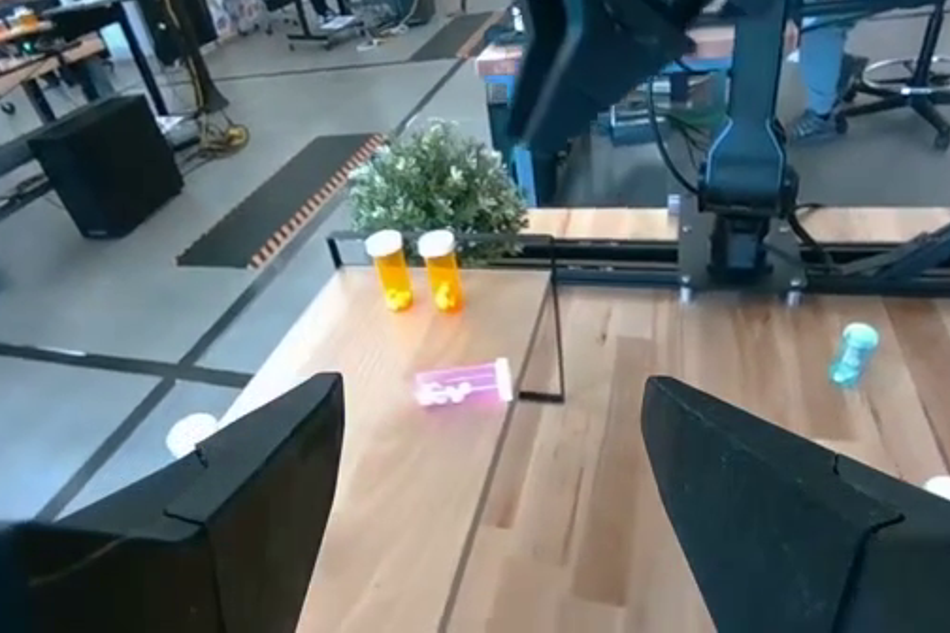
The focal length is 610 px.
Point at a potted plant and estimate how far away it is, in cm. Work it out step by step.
Position in the image: (438, 179)
Endpoints: (355, 175), (512, 181)
Span in pixels = sqrt((512 - 355)**2 + (181 - 175)**2) = 157 px
True span ~ 15.7 cm
Depth = focal length * true span / span in pixels = 610 * 15.7 / 157 = 61.0 cm
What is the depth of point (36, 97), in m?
3.208
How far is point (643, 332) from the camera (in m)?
0.641
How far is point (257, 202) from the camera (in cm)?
323.3
